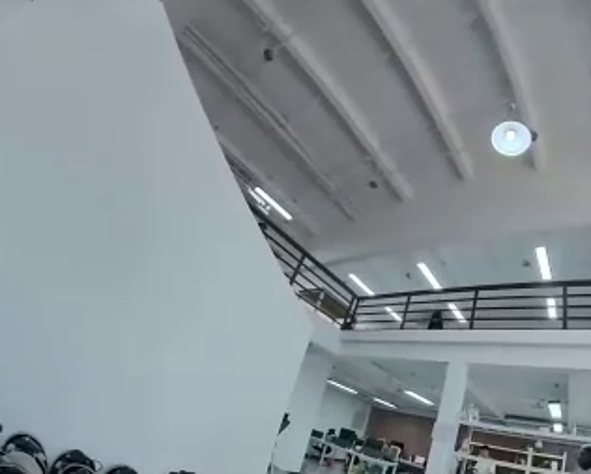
Prompt: Depth to the spot at x=283, y=98, please.
Response: 671 cm

Prompt: Depth to the spot at x=427, y=148, please.
Response: 576 cm

Prompt: Depth to the spot at x=234, y=268, please.
Response: 278 cm

Prompt: Depth to the spot at x=180, y=212, please.
Response: 261 cm

Prompt: Depth to the spot at x=560, y=268, please.
Response: 444 cm

Prompt: Depth to the spot at x=374, y=132, please.
Response: 621 cm

Prompt: Tell me the distance from the viewpoint to the spot at x=227, y=107.
Response: 753 cm

